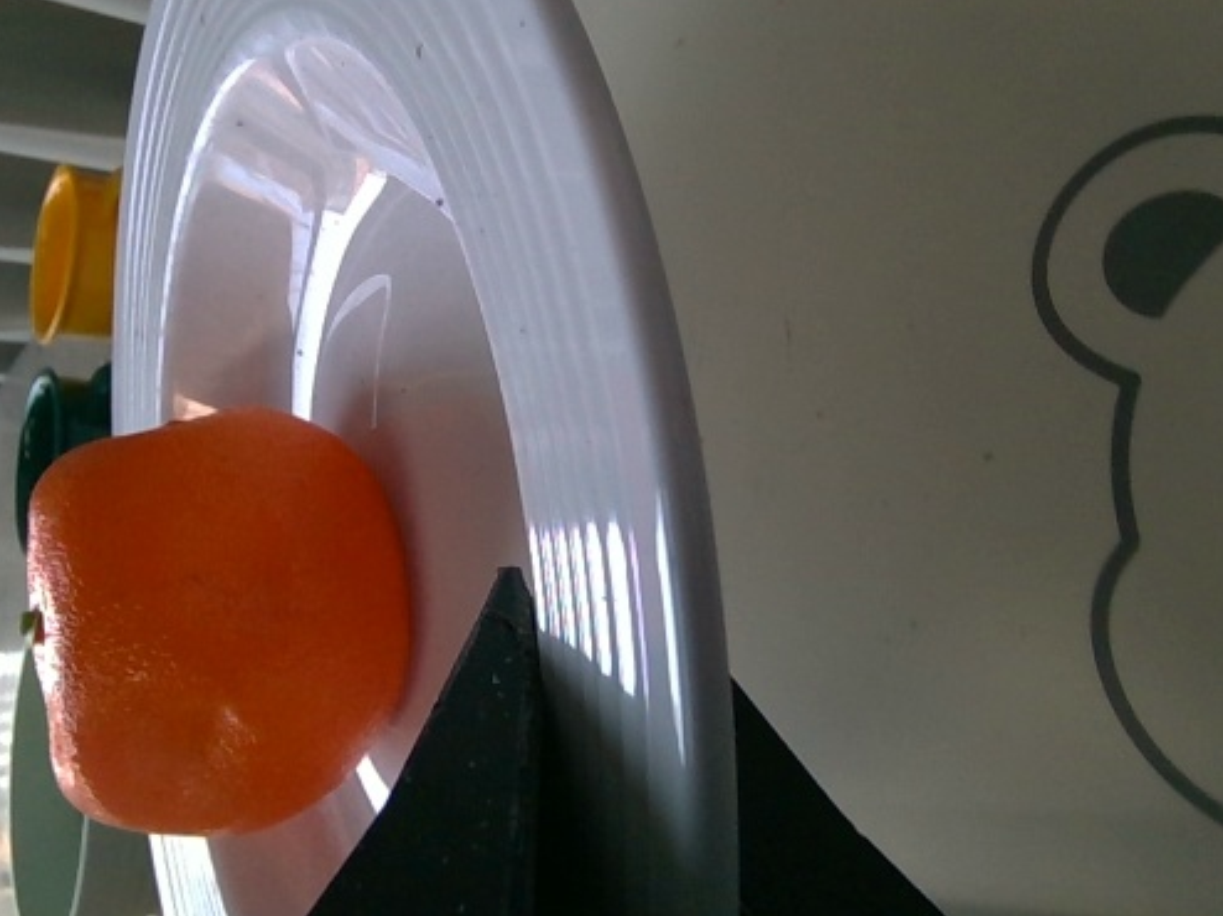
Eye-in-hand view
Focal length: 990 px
Width of the orange please.
(a) 2.7 centimeters
(b) 5.7 centimeters
b
